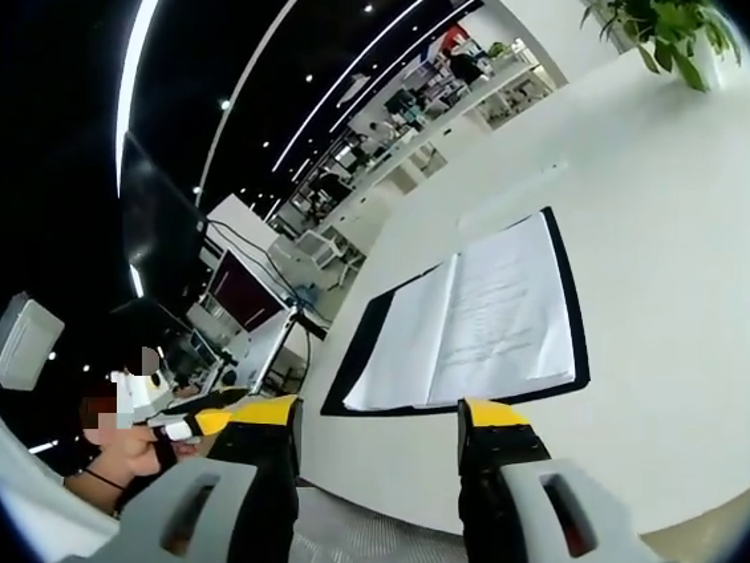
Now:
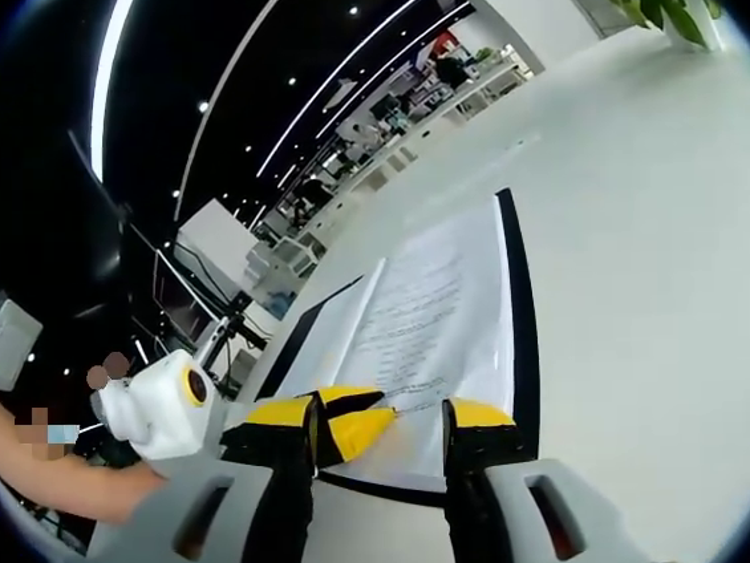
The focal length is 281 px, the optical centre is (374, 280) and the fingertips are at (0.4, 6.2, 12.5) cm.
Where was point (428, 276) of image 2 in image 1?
[500, 269]
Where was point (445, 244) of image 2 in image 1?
[508, 245]
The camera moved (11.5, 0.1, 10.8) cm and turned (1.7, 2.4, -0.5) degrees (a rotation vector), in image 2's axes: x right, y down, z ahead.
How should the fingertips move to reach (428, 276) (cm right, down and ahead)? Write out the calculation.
Same point in image 1: (500, 269)
Lens distortion: too large to triangulate
Depth by eye: about 28.6 cm
Right of the camera = (x - centre x) * depth / focal length = (428 - 374) * 28.6 / 281 = 5.5 cm
Down from the camera = (y - centre y) * depth / focal length = (276 - 280) * 28.6 / 281 = -0.4 cm
Offset = (right, down, depth) - fingertips = (5.5, -0.4, 28.6) - (0.4, 6.2, 12.5) = (5.1, -6.6, 16.1) cm
Between the fingers? no
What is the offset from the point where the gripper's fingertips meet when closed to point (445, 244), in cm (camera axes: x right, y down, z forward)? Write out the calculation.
Same point in image 1: (508, 245)
Lens distortion: too large to triangulate
Depth by eye: about 30.7 cm
Right of the camera: about 8.0 cm
Down from the camera: about -4.0 cm
Offset = (right, down, depth) - fingertips = (8.0, -4.0, 30.7) - (0.4, 6.2, 12.5) = (7.6, -10.2, 18.2) cm
Between the fingers? no
